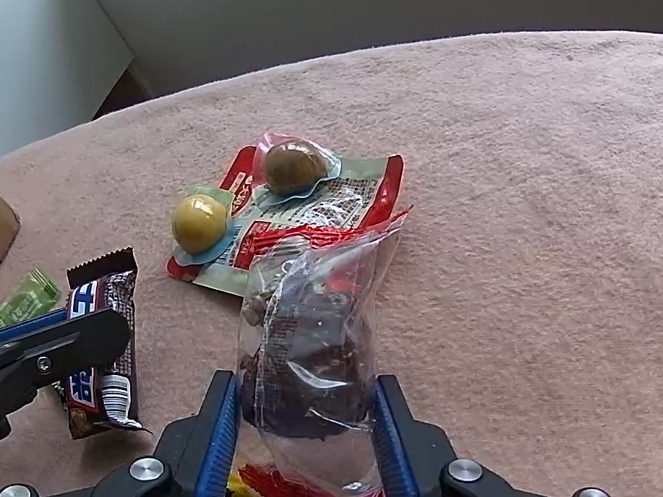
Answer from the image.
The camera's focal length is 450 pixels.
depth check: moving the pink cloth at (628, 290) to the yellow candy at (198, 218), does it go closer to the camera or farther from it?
farther
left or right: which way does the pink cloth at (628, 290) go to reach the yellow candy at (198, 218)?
left
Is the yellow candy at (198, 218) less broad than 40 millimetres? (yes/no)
yes
